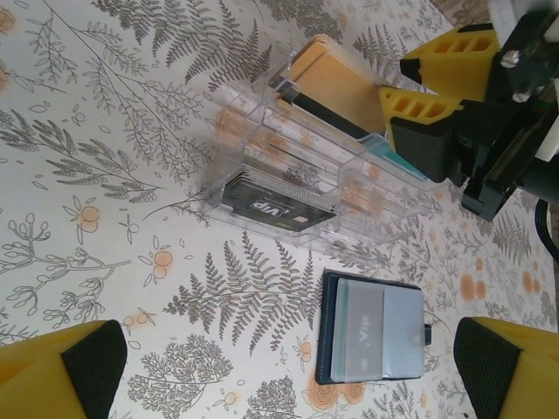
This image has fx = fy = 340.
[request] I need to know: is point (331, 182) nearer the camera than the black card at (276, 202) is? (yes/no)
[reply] No.
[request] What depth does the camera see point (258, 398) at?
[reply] Approximately 27.7 centimetres.
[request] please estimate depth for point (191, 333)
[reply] Approximately 25.4 centimetres.
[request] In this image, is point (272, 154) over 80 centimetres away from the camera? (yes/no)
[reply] No.
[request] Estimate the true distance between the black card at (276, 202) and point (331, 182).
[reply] Approximately 11.4 centimetres.
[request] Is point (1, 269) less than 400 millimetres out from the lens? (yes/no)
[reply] Yes.
